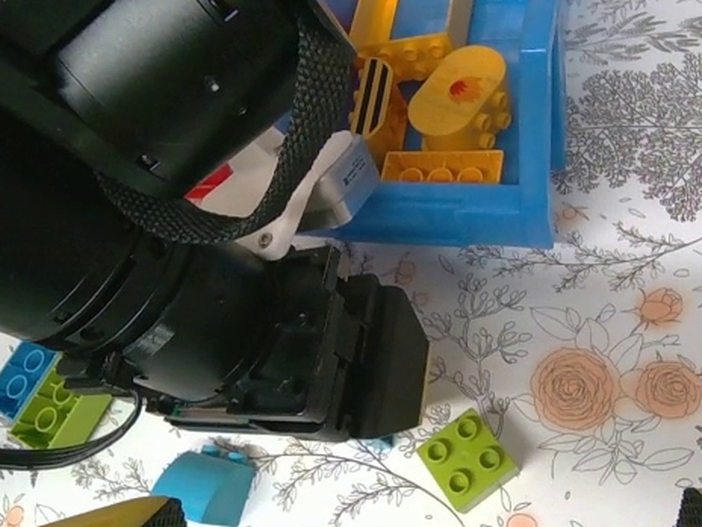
From the camera's view, which of right or left makes the statement 'the green lego at (468, 459) lies to the ___ of the blue curved lego at (209, 485)' untrue? Answer: left
Rotate this picture by 180°. Which side is the green lego at (468, 459) on relative to the blue curved lego at (209, 485), right or left? Answer: left
Would the horizontal pixel coordinate of the centre be smaller than that of the blue container at (542, 114)? Answer: yes
